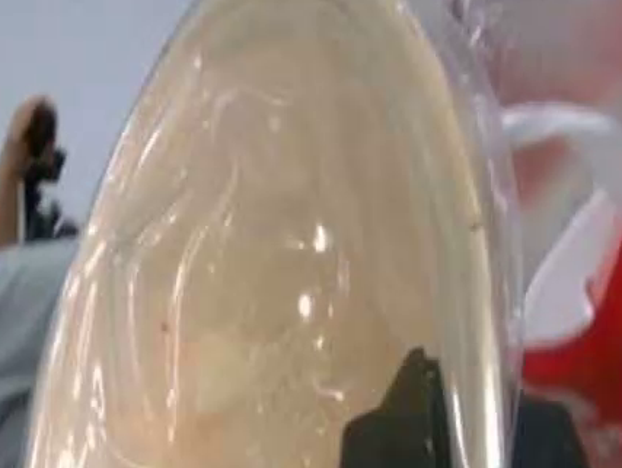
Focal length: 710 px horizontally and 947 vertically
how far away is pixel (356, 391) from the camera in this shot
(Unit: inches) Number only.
7.1

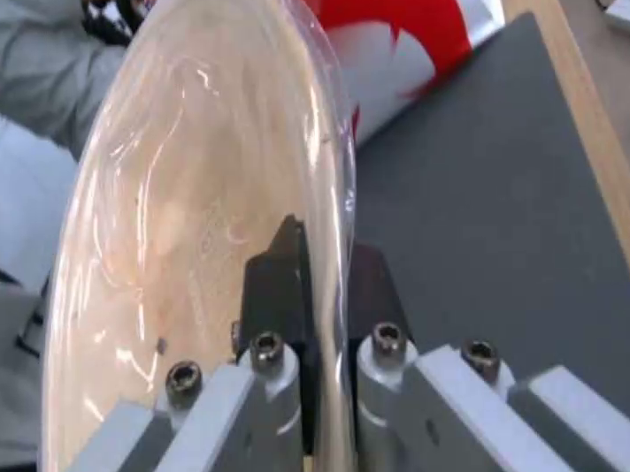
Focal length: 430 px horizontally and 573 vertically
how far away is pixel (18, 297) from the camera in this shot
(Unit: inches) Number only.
55.4

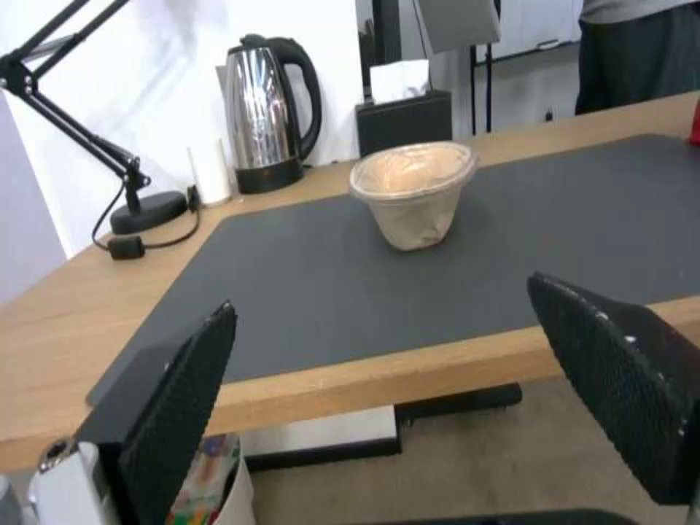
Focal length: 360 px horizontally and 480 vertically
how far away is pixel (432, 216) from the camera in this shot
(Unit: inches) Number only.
14.7

